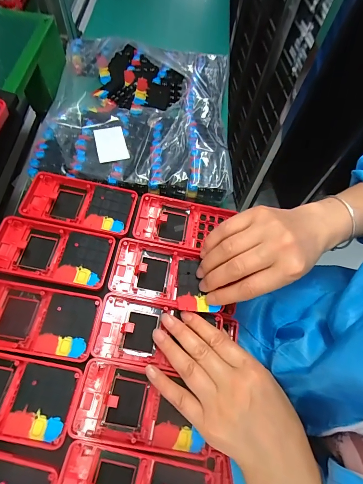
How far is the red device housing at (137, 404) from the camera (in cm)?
25.7
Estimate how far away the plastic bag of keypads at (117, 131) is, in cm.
46.6
